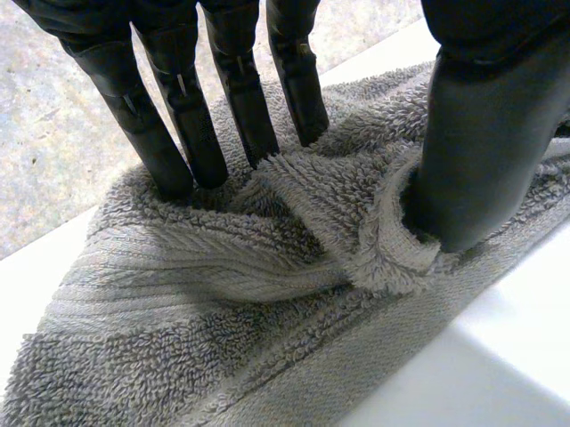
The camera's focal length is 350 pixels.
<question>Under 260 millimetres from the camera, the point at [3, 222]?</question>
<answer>no</answer>
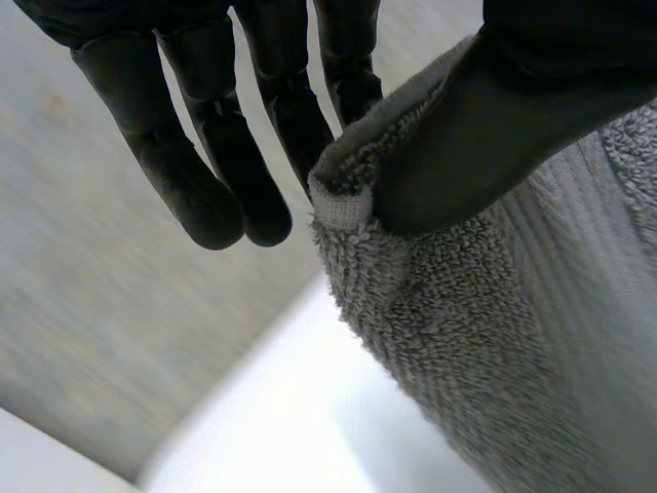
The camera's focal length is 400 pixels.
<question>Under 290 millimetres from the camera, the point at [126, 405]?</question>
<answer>no</answer>
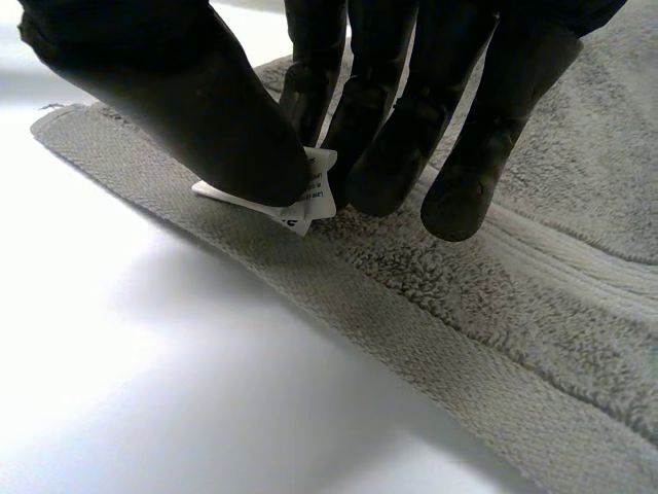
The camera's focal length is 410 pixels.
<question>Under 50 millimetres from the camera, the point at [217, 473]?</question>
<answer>no</answer>
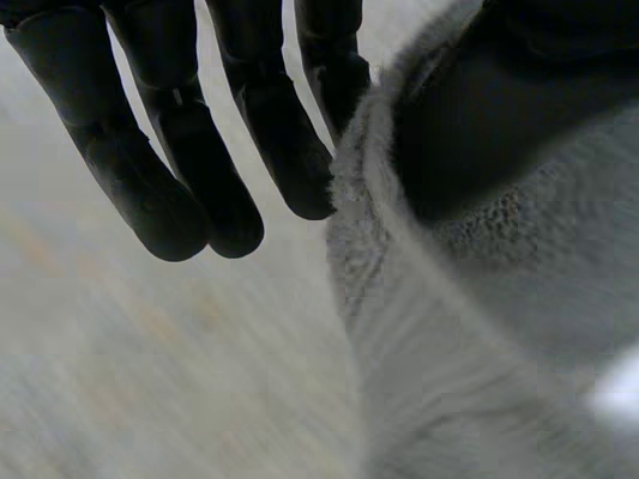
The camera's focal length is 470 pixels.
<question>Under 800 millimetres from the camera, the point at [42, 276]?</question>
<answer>yes</answer>
